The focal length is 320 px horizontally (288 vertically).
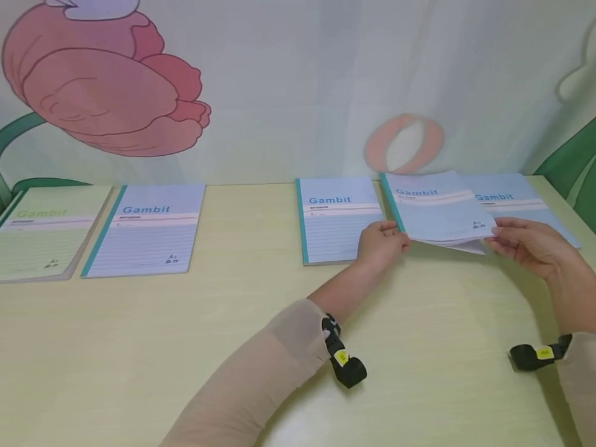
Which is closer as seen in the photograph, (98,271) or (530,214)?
(98,271)

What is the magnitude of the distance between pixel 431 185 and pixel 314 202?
8.79 inches

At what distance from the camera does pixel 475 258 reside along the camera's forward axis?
488 mm

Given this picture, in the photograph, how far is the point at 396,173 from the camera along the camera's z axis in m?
0.605

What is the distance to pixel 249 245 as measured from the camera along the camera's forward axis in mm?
517

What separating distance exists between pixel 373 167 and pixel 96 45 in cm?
44.1

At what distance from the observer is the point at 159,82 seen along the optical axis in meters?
0.448

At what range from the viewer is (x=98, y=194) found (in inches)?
23.52

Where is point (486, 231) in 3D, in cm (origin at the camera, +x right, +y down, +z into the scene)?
(27.1, 1.3, 44.1)

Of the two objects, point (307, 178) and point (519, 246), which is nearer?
point (519, 246)

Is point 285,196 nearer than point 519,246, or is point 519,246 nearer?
point 519,246

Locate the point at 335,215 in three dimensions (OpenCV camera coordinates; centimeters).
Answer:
(6.5, -1.4, 54.1)

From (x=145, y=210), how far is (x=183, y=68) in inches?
10.38

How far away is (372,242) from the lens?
1.288 feet

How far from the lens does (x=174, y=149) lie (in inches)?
21.38

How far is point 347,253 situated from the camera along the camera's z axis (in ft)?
1.622

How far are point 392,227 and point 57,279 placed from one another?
482 mm

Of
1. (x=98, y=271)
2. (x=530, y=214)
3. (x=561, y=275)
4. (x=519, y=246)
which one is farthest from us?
(x=530, y=214)

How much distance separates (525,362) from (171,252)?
50.0 cm

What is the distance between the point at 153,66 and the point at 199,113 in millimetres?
84

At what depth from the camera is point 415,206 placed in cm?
50.5

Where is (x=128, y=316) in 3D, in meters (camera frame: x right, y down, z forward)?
(-0.224, 0.137, 0.447)

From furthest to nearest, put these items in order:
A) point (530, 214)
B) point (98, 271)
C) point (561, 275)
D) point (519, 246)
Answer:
point (530, 214)
point (98, 271)
point (519, 246)
point (561, 275)
